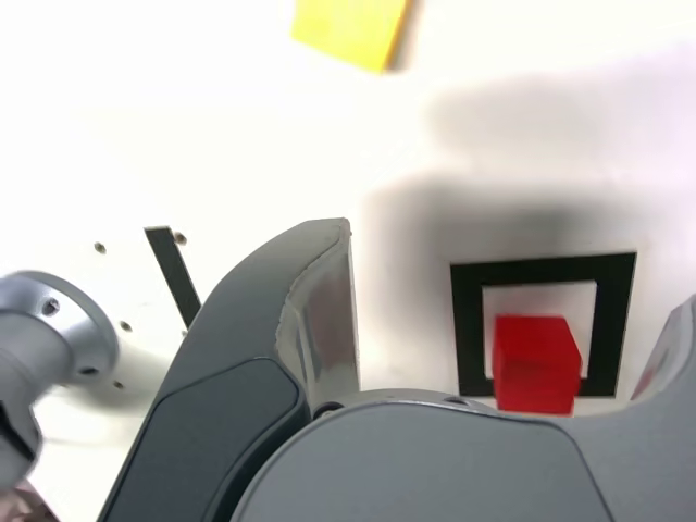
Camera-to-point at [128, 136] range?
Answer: Approximately 24.6 centimetres.
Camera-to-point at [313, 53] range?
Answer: Approximately 20.6 centimetres.
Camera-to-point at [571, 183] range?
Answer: Approximately 21.2 centimetres.
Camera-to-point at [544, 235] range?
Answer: Approximately 22.8 centimetres.
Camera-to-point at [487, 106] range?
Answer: Approximately 20.3 centimetres.
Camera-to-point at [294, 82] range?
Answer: Approximately 21.4 centimetres.
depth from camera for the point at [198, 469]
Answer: About 6.1 centimetres.
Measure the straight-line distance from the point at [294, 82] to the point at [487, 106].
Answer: My estimate is 9.6 centimetres.
